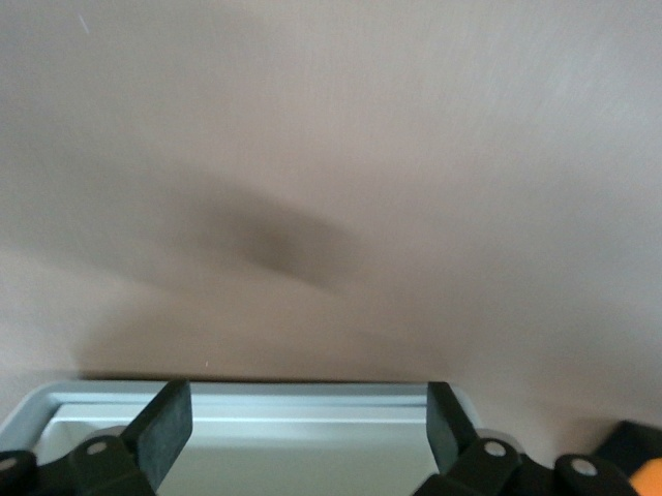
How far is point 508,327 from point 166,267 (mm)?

Roughly 216 millimeters.

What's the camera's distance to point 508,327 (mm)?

Roughly 259 millimeters.

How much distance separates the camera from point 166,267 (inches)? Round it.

Roughly 9 inches.

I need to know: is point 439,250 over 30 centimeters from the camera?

No.

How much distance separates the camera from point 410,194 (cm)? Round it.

Roughly 22 centimeters.

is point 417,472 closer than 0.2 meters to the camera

No.

